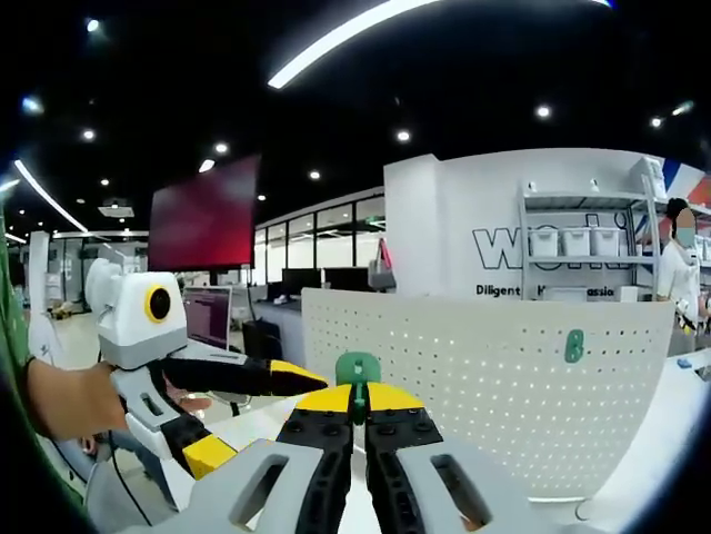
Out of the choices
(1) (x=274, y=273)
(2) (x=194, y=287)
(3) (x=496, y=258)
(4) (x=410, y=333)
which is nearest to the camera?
(4) (x=410, y=333)

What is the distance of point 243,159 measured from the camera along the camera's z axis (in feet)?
1.973

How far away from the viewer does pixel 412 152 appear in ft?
9.568

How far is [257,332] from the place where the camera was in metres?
2.363

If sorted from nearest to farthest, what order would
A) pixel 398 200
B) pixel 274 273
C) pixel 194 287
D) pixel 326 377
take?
pixel 326 377, pixel 194 287, pixel 398 200, pixel 274 273

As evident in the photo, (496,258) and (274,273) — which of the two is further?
(274,273)

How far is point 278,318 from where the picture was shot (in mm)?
2499

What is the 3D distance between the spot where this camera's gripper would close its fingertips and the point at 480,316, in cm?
21.7

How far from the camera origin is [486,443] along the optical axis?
26.0 cm

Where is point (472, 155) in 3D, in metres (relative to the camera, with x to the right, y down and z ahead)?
(1.390, -1.472, 2.359)

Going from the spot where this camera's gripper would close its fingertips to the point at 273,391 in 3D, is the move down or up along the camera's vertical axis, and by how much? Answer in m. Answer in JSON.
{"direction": "down", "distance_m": 0.047}

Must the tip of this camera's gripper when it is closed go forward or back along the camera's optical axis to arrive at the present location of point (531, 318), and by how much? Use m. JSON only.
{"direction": "forward", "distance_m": 0.109}

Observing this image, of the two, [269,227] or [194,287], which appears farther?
[269,227]

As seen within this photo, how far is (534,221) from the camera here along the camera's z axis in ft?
6.477

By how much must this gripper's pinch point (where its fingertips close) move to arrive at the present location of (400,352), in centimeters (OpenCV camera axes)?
(5.6, 6.9, 23.8)

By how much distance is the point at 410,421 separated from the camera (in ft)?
0.229

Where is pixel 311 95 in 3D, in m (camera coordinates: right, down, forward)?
(-0.535, -2.040, 2.042)

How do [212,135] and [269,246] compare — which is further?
[269,246]

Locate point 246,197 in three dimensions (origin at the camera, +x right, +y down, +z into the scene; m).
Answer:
(-0.327, -0.227, 0.600)

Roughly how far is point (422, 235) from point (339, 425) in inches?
105.17

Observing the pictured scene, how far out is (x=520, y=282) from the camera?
2.111 meters

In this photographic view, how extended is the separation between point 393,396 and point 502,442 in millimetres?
330

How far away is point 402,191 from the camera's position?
271.9cm

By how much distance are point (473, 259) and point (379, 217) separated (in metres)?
1.849

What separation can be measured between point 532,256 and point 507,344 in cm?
189.2

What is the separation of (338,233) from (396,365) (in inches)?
164.83

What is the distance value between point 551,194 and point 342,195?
358.5 centimetres
